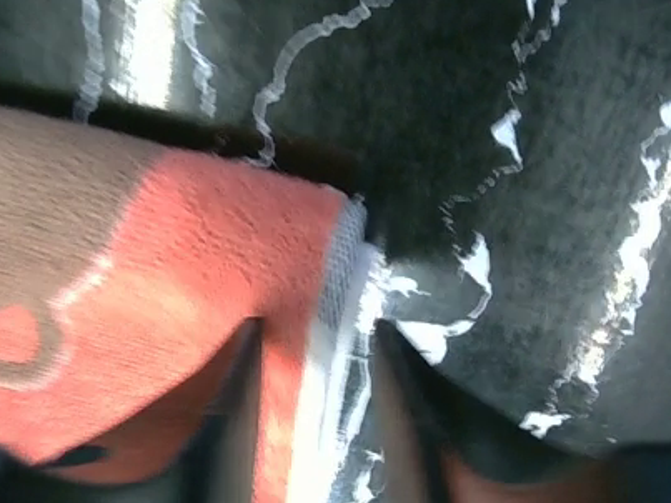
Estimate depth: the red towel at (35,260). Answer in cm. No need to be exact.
16cm.

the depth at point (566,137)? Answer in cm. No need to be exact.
It's 15cm away.

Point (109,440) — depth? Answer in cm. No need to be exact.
Close to 8cm.

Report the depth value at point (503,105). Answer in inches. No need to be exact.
The camera is 6in from point (503,105).

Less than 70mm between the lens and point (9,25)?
nope

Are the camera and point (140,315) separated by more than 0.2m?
nope

